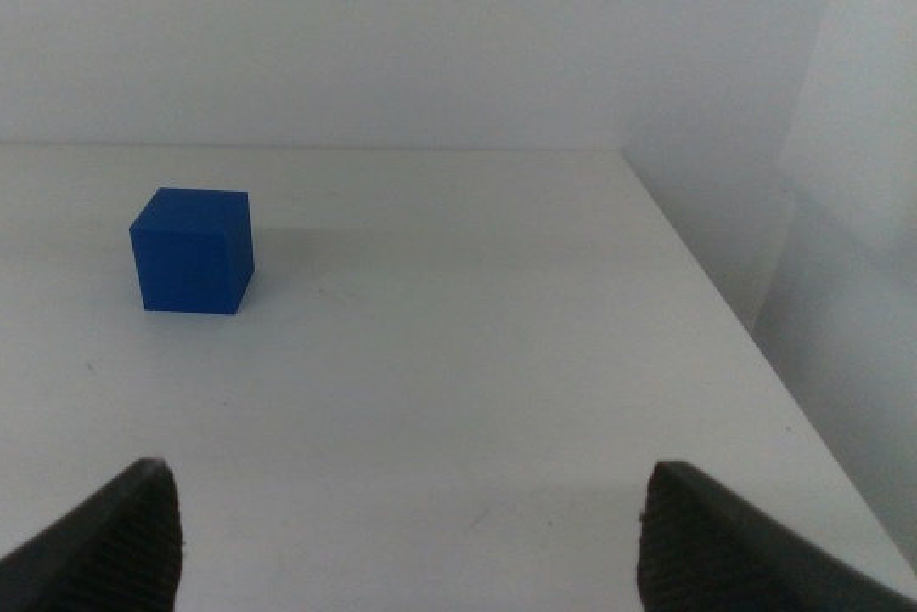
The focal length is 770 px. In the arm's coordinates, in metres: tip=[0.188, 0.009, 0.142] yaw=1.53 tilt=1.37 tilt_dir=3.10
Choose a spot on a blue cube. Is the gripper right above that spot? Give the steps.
Blue cube: at (191, 230)
Going straight down, the gripper lands: below the image
Offset right in the image ≈ -0.101 m
Offset up in the image ≈ 0.275 m
Image right, in the arm's axes = (cos(yaw), sin(yaw)) = (cos(1.53), sin(1.53)) = (0.041, 0.999)
Image up, in the arm's axes = (-sin(yaw), cos(yaw)) = (-0.999, 0.041)
Move = offset right × image right + offset up × image up = -0.101 × (0.041, 0.999) + 0.275 × (-0.999, 0.041) = (-0.279, -0.090) m
Target = tip + move = (0.188, 0.009) + (-0.279, -0.090) = (-0.091, -0.081) m
Length of the move = √((-0.279)² + (-0.090)²) = 0.293 m
Lined up (within 0.02 m)? 0.293 ≥ 0.02, so no
